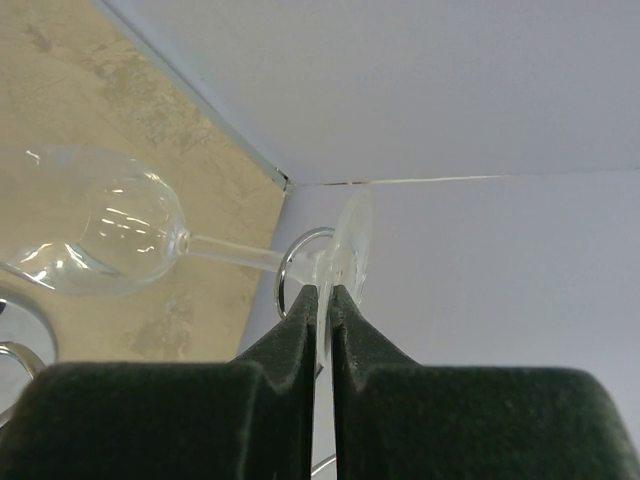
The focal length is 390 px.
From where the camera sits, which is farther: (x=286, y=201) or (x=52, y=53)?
(x=286, y=201)

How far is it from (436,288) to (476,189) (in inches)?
6.48

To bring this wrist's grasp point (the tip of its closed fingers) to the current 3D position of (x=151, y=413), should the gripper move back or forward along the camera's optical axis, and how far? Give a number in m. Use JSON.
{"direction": "back", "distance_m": 0.118}

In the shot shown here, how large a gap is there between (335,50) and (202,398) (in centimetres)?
46.1

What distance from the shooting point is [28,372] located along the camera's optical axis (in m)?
0.35

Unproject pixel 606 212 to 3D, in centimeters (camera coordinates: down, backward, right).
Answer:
(-4.2, -49.3, 35.6)

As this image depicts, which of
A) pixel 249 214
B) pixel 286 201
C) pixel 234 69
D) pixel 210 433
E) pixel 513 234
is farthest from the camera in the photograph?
pixel 286 201

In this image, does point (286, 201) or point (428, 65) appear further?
point (286, 201)

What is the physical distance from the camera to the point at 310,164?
26.47 inches

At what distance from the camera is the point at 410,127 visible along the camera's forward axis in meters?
0.53

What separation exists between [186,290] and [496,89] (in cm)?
45.2

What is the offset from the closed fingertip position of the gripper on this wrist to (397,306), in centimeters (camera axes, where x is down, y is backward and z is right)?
(7.3, -42.2, 10.4)

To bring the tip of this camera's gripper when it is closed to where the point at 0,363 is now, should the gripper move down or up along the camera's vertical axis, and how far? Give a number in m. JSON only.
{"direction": "down", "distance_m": 0.087}

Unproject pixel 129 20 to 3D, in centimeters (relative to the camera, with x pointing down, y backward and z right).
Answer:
(-25.3, -43.6, -22.2)

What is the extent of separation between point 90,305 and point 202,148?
0.807 feet

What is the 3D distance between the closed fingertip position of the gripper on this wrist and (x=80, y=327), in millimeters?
364

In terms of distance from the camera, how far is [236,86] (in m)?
0.52

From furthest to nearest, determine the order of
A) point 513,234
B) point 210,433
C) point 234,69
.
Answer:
point 513,234 → point 234,69 → point 210,433

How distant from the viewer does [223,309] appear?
0.58 metres

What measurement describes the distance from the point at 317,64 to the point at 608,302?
0.44 meters

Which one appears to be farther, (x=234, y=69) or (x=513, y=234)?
(x=513, y=234)

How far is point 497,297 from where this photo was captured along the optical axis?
20.27 inches

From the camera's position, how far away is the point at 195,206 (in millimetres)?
528

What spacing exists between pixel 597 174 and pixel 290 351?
0.58 meters

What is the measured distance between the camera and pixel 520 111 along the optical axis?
18.05 inches

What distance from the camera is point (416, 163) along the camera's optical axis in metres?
0.60

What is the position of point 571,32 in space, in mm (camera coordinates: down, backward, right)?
(-196, -357, 225)
